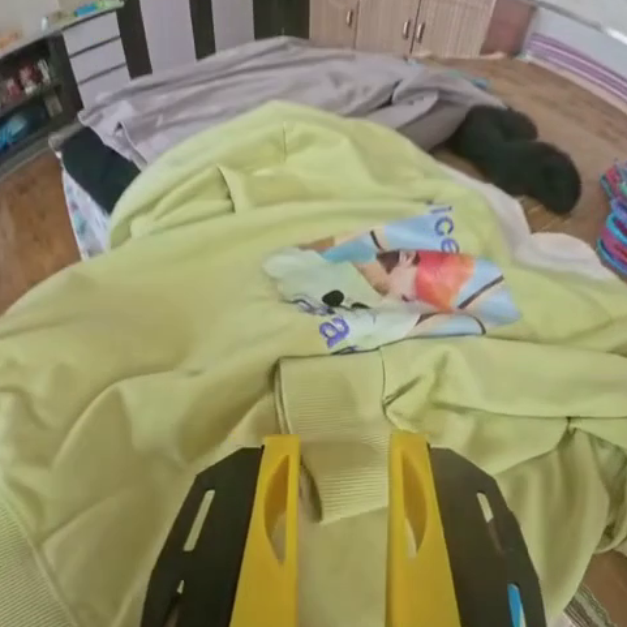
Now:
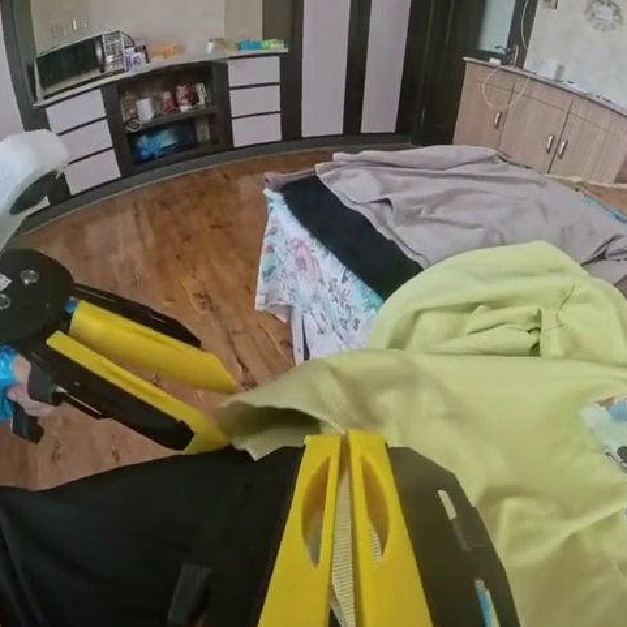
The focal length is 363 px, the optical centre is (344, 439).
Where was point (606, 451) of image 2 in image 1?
[298, 299]
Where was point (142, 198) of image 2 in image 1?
[3, 191]
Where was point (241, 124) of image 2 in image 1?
[89, 86]
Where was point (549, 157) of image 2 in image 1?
[407, 43]
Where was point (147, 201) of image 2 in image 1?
[8, 192]
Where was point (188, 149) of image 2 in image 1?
[40, 127]
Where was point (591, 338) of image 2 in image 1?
[319, 181]
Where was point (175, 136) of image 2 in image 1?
[25, 119]
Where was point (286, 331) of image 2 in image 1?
hidden
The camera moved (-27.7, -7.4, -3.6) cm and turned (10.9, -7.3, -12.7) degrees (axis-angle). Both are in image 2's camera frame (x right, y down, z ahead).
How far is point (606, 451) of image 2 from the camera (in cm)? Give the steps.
Same point in image 1: (298, 299)
Lens distortion: too large to triangulate
Estimated depth ≈ 35.8 cm
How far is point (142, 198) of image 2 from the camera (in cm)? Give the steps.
Same point in image 1: (3, 191)
Lens distortion: too large to triangulate
Estimated depth ≈ 232.0 cm
